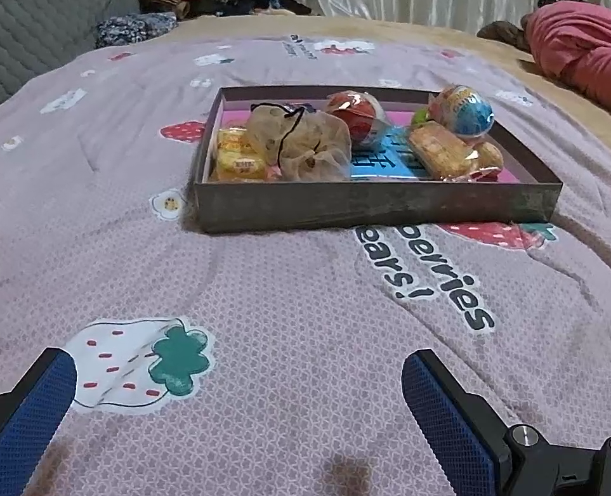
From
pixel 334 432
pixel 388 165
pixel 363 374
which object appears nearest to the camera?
pixel 334 432

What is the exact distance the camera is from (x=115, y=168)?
315mm

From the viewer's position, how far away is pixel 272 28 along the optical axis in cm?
108.3

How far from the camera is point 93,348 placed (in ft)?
0.534

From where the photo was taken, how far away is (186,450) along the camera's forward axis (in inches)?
5.22

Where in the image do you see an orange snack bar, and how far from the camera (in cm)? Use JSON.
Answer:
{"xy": [441, 153], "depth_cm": 31.5}

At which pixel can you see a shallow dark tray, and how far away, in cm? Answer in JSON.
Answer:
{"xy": [376, 203], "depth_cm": 27.3}

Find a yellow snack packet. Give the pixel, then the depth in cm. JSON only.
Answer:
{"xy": [240, 161], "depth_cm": 27.9}

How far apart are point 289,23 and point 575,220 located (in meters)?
1.231

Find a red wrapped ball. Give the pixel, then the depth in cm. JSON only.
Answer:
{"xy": [356, 113], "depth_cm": 31.8}

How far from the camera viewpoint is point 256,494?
0.121 m

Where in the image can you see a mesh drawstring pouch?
(302,144)

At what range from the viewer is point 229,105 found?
1.422ft

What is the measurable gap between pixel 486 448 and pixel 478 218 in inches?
9.71

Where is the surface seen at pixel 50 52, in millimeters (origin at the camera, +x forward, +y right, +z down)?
(748, -627, -502)

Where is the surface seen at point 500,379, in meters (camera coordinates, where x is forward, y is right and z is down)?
(0.165, 0.095, 0.062)

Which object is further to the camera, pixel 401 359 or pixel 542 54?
pixel 542 54

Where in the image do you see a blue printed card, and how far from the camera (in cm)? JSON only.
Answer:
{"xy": [384, 161], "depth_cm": 35.2}

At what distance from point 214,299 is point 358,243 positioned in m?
0.107

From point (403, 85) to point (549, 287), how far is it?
1.350 feet

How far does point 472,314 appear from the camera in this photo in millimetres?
203

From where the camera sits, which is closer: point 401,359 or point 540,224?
point 401,359

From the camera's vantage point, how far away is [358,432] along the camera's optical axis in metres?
0.145
